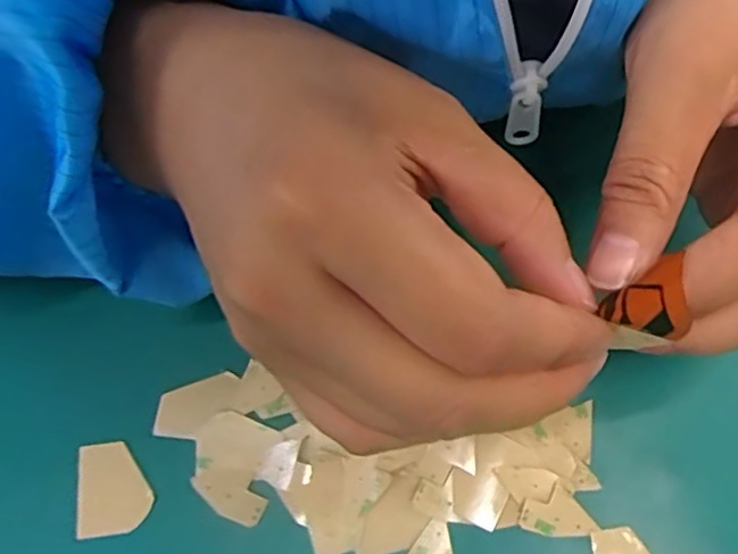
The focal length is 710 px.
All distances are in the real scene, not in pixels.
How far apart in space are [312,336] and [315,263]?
0.055 ft

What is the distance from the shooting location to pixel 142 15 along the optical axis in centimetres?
19.7

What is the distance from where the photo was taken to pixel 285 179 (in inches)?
5.56

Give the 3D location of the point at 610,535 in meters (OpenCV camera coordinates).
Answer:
(0.078, 0.084, 0.218)

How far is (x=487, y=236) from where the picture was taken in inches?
6.65

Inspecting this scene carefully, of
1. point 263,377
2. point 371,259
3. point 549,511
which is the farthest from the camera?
point 263,377

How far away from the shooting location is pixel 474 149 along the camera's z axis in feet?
0.563

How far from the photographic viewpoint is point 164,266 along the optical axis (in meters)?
0.232

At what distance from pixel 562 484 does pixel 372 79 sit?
0.142 metres

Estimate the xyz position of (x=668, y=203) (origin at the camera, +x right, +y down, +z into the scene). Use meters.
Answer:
(0.075, -0.018, 0.169)

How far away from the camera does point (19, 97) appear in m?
0.192

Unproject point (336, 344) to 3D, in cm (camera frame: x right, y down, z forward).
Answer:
(-0.6, 1.4, 15.0)

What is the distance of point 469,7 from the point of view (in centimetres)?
17.7

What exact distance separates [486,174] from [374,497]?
0.117 meters

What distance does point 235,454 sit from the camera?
0.245 meters

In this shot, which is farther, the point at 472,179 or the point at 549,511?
the point at 549,511

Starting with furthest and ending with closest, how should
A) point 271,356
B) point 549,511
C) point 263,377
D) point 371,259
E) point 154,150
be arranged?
point 263,377 → point 549,511 → point 154,150 → point 271,356 → point 371,259

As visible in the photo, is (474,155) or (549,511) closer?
(474,155)

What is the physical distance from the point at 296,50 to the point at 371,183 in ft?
0.156

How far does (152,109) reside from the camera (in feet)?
0.631

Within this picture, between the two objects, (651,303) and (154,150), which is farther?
(154,150)

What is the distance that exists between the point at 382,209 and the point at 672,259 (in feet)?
0.214
